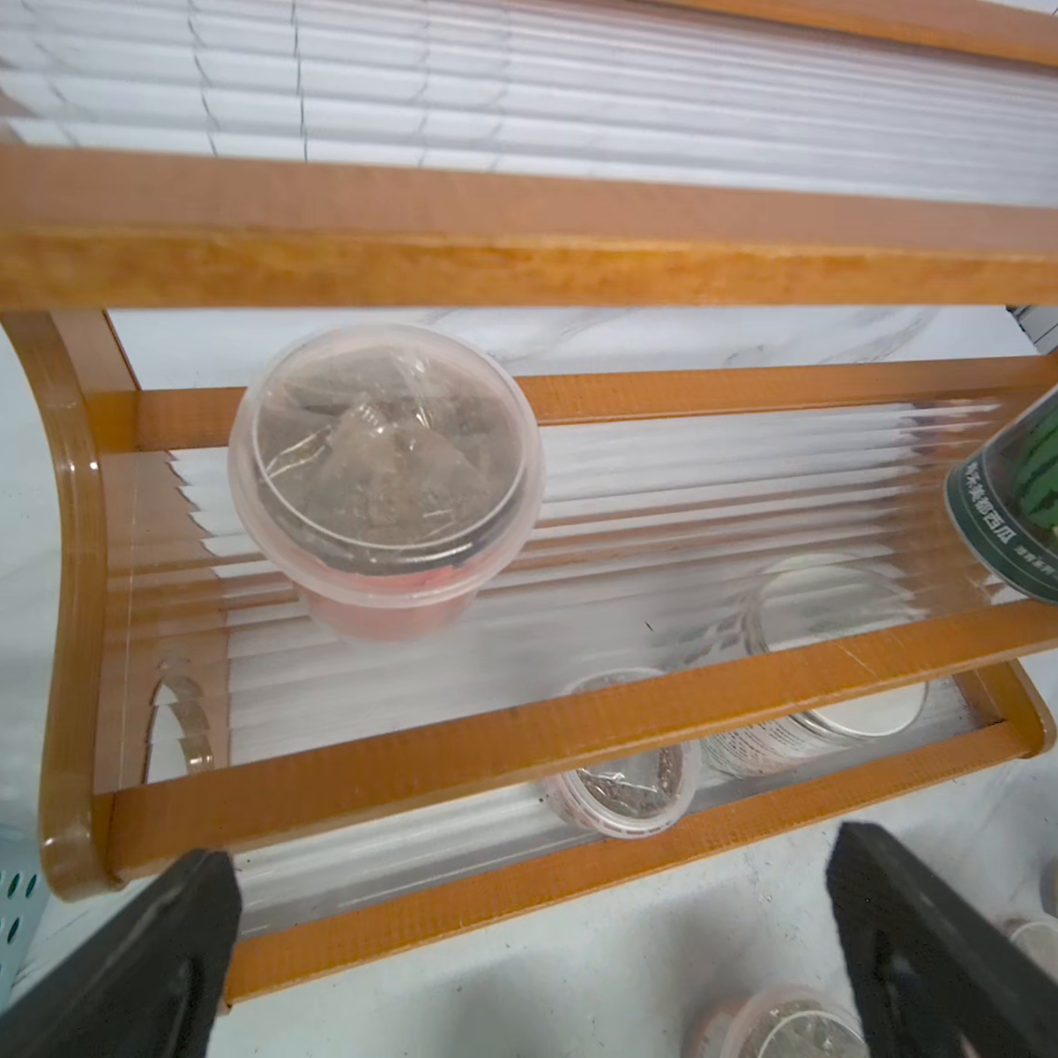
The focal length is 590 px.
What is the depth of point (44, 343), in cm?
15.1
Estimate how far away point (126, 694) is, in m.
0.17
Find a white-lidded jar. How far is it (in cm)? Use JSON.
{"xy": [383, 443], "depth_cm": 14.9}
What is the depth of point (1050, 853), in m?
0.37
